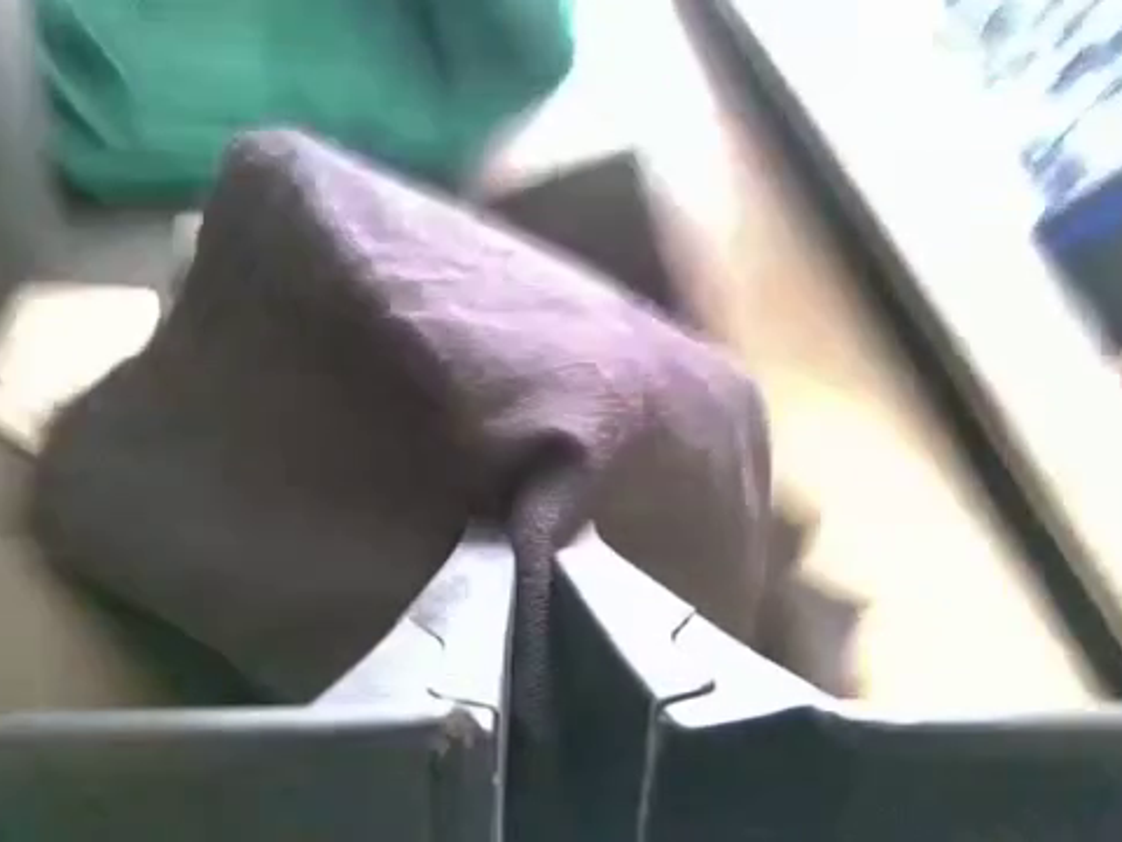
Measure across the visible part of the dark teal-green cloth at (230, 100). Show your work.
Real size ≈ 15.1 cm
Endpoints: (52, 100), (536, 100)
Size in the image = 536 - 52 = 484 px
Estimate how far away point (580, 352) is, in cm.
12.6
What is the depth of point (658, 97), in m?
0.34
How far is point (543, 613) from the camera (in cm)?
9.2
